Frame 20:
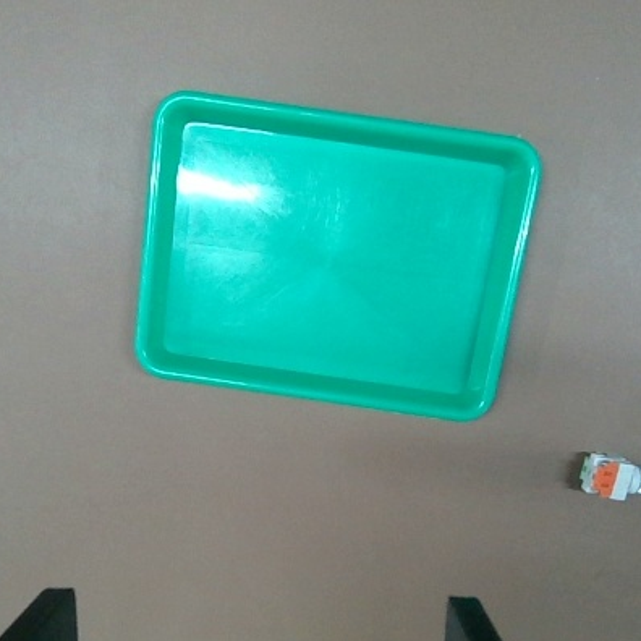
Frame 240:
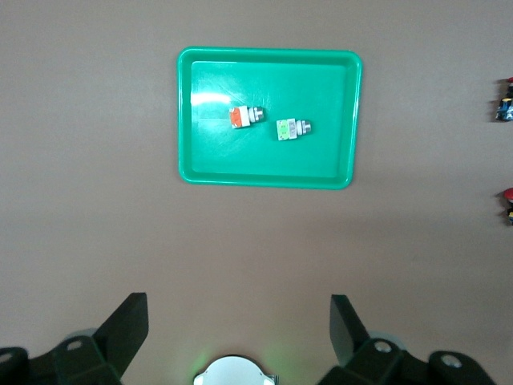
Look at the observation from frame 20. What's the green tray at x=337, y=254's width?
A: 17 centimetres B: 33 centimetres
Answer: B
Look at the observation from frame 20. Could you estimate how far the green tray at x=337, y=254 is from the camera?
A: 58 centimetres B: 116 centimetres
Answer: A
